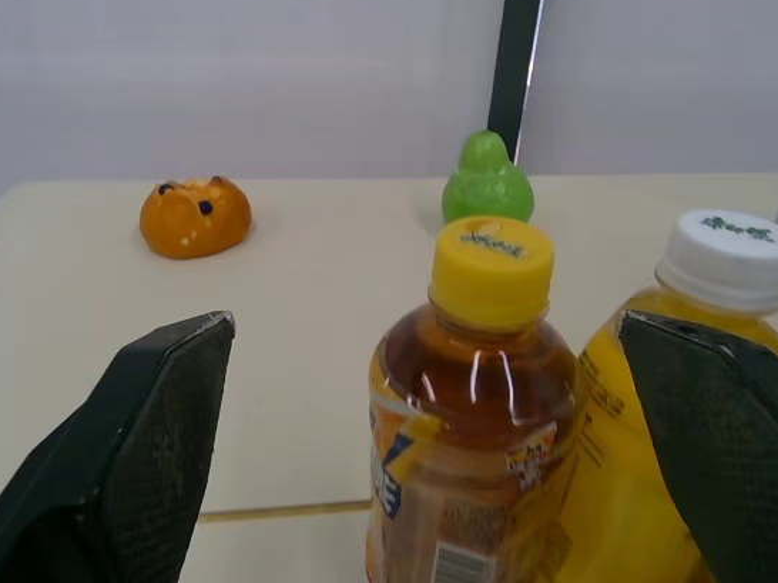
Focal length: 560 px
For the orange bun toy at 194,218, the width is 8.3 centimetres.
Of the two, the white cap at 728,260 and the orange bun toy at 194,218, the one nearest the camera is the white cap.
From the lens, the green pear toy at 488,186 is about 44.2 centimetres away.
